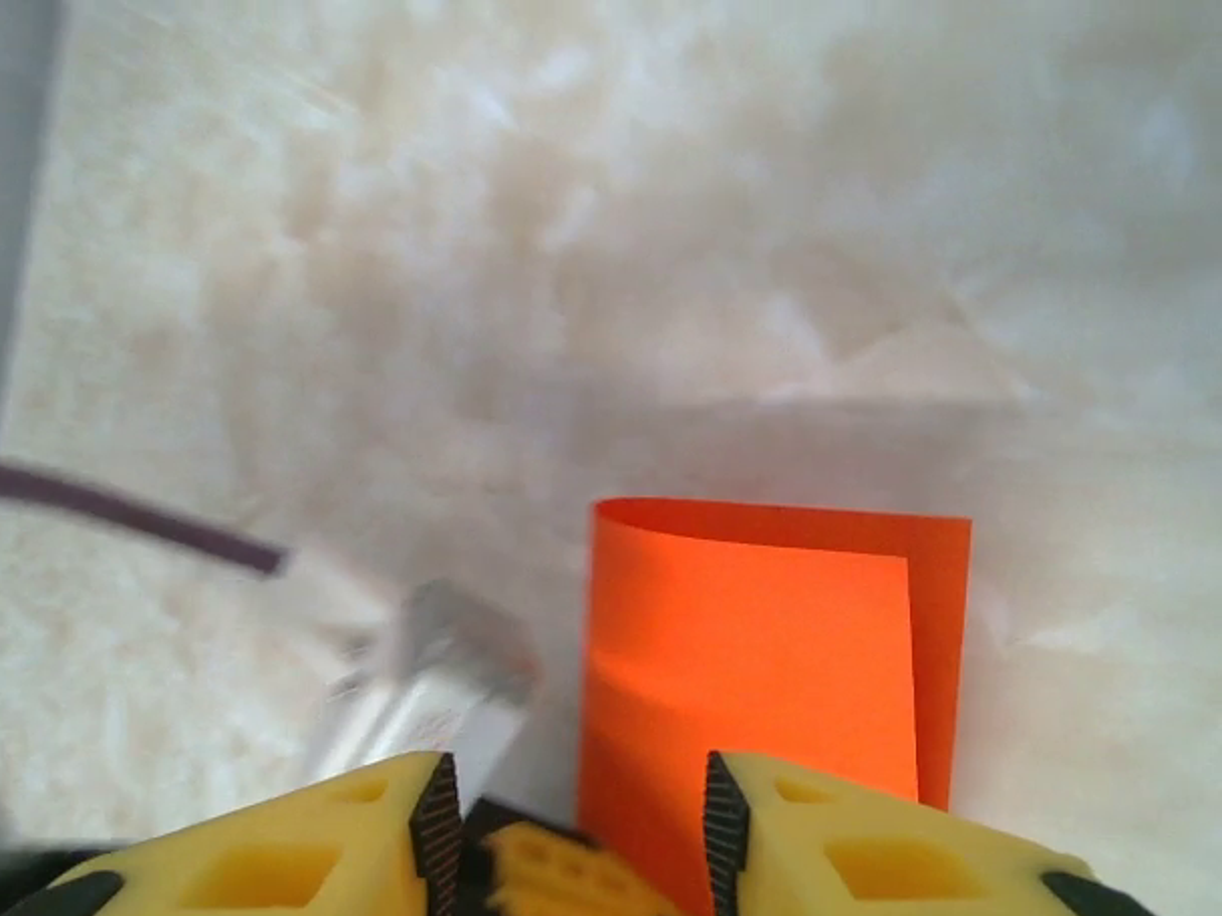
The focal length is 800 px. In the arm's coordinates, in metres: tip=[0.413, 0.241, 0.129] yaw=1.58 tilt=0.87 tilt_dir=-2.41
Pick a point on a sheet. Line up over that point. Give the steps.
Sheet: at (759, 663)
Where the gripper would land: (866, 709)
Offset right in the image ≈ -0.022 m
Offset up in the image ≈ 0.010 m
Image right, in the arm's axes = (cos(yaw), sin(yaw)) = (cos(1.58), sin(1.58)) = (-0.009, 1.000)
Image up, in the arm's axes = (-sin(yaw), cos(yaw)) = (-1.000, -0.009)
Move = offset right · image right + offset up · image up = -0.022 · (-0.009, 1.000) + 0.010 · (-1.000, -0.009) = (-0.010, -0.022) m
Target = tip + move = (0.413, 0.241) + (-0.010, -0.022) = (0.403, 0.219) m
Distance to move = √((-0.010)² + (-0.022)²) = 0.024 m
Lined up before moving (within 0.02 m)? 0.024 ≥ 0.02, so no
